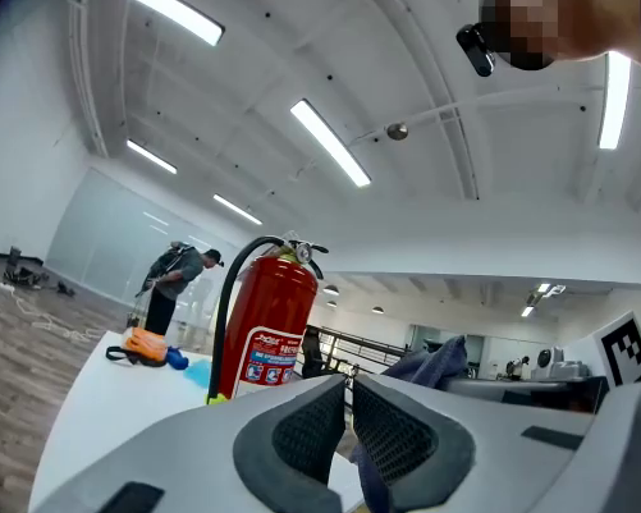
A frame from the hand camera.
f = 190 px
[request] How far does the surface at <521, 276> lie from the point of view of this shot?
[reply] I'd say 160.3 centimeters.
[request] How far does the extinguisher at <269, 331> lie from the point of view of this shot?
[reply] I'd say 26.6 centimeters.
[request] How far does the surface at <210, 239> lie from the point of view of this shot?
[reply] I'd say 468.3 centimeters.
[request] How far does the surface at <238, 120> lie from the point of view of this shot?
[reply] I'd say 298.4 centimeters.
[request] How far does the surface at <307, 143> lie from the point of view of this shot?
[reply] I'd say 308.0 centimeters.
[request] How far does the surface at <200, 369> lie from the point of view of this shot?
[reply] I'd say 60.0 centimeters.
